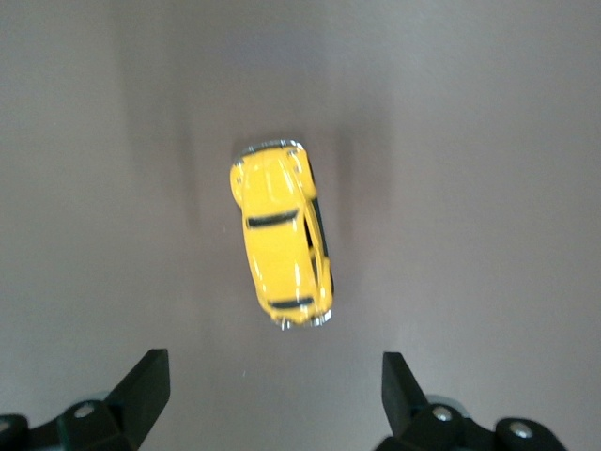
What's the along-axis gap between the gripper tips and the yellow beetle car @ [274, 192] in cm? 3.8 centimetres
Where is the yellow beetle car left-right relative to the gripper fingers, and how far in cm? left 0.4 centimetres
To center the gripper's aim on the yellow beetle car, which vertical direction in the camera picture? up
